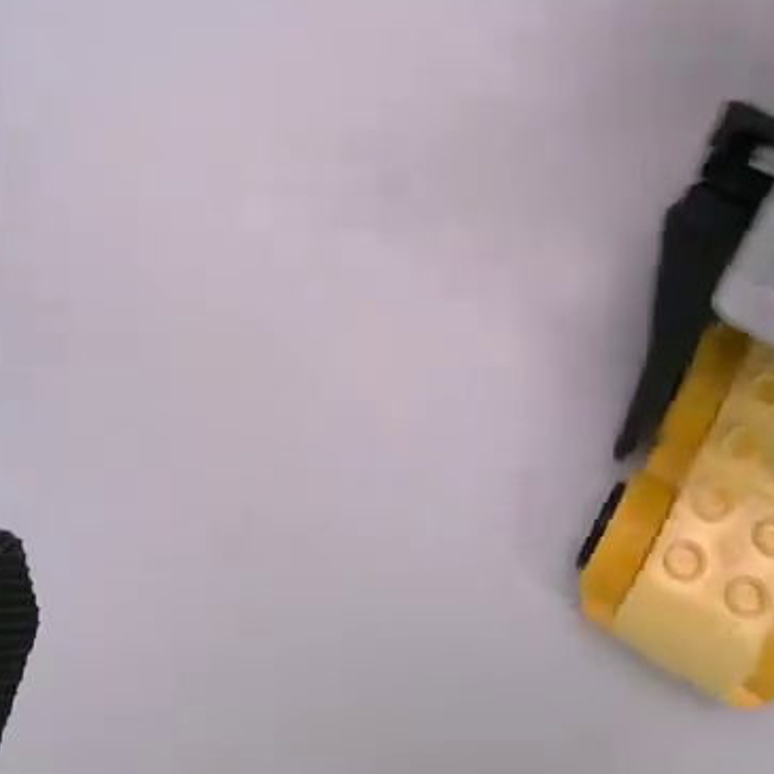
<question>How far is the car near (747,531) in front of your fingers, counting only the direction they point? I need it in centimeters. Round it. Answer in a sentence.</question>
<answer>The axial distance from the jaws to the car near (747,531) is 8 cm.</answer>
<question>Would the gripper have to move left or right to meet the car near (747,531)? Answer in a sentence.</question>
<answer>With respect to the fingers, the car near (747,531) is located on the right.</answer>
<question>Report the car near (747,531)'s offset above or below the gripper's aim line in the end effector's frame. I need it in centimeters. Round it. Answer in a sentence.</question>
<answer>The TCP, moving up or down in the gripper's own frame to center on the car near (747,531), needs to go 7 cm down.</answer>
